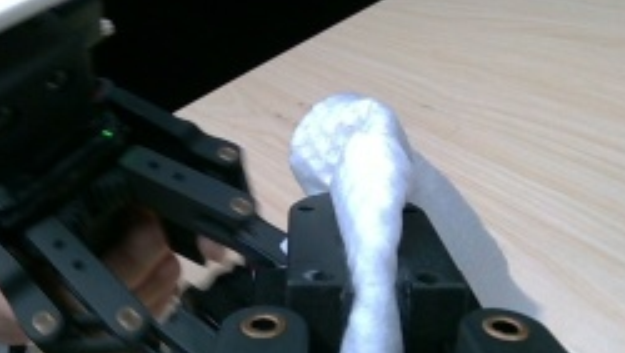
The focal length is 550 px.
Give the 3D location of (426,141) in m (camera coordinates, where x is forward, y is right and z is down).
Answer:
(0.413, 0.085, -0.026)

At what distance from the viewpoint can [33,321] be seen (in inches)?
5.51

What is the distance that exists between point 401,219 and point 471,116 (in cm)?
35.2

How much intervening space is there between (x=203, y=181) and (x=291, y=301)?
0.347ft

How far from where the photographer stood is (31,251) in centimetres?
16.2

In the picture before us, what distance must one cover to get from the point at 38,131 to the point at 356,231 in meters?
0.125

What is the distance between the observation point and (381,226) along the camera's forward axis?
0.291 ft

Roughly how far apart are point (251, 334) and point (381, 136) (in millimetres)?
48

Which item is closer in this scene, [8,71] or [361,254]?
[361,254]

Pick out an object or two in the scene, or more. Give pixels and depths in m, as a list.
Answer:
- bunched white paper towel (366, 209): 0.091 m

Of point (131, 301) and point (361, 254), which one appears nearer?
point (361, 254)

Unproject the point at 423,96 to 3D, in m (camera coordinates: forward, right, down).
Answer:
(0.467, 0.094, -0.067)

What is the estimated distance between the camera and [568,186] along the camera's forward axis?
1.098ft

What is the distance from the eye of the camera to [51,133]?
0.174 meters

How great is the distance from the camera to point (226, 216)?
166 millimetres

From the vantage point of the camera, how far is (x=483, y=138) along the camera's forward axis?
0.395 metres

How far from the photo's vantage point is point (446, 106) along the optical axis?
0.443 meters

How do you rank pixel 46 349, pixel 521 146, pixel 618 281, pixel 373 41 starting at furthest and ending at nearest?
pixel 373 41
pixel 521 146
pixel 618 281
pixel 46 349
